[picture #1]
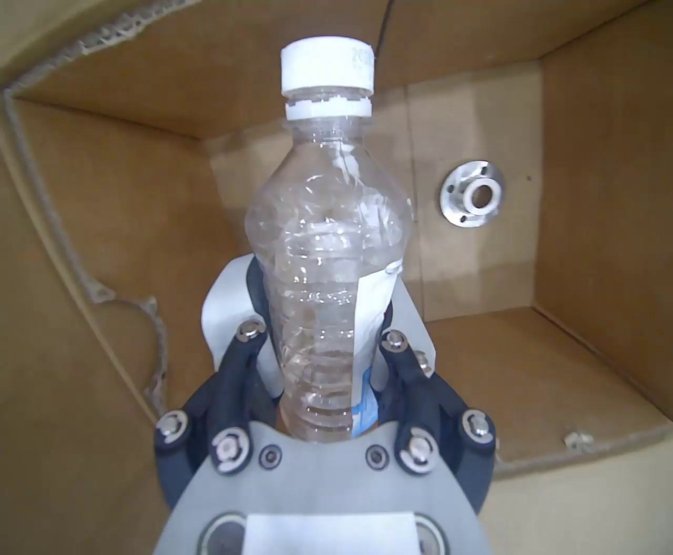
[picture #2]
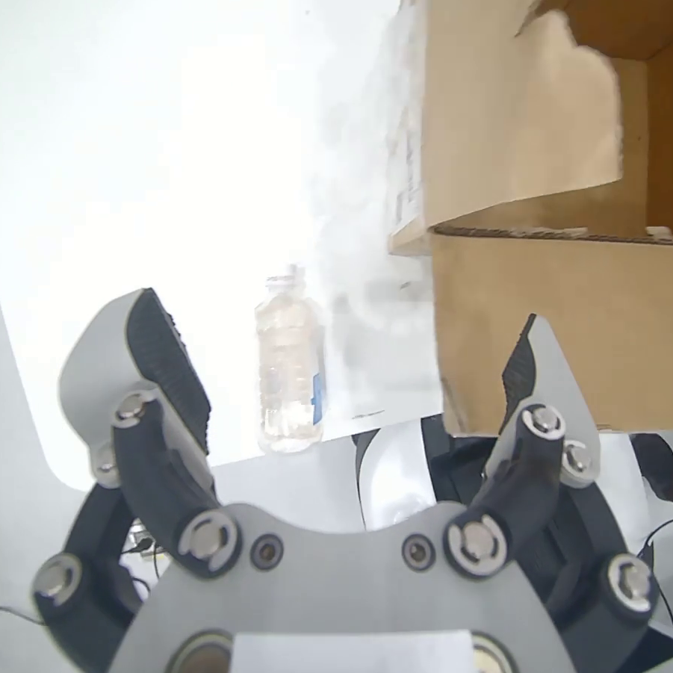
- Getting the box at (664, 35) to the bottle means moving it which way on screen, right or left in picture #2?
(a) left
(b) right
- a
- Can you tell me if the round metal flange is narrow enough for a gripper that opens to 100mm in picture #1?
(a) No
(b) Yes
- b
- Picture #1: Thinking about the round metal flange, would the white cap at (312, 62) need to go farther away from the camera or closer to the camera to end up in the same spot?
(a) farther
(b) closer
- a
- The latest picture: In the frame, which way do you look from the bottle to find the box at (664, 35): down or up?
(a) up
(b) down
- a
